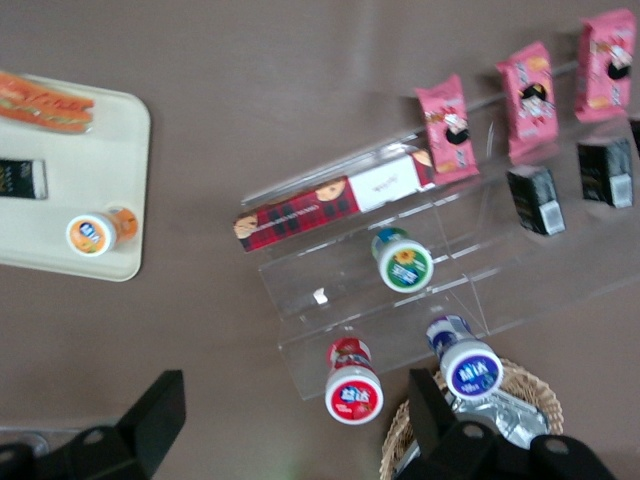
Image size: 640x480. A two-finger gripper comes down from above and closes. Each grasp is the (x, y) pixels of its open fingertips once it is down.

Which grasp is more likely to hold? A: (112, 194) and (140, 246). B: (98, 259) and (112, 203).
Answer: B

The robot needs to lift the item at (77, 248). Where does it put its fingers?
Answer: [[89, 204], [115, 255]]

